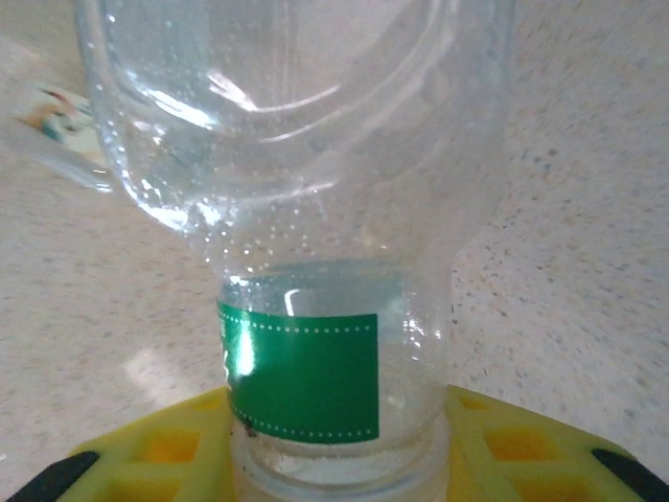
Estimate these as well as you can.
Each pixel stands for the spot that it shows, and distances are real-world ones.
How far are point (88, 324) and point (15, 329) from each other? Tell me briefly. Somewhere around 59 mm.
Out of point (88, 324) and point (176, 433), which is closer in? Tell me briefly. point (176, 433)
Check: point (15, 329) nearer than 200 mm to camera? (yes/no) No
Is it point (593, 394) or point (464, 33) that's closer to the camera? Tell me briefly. It's point (593, 394).
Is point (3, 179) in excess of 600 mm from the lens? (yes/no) No
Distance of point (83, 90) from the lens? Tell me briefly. 228 mm.
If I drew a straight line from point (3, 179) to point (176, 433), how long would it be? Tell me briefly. approx 331 mm
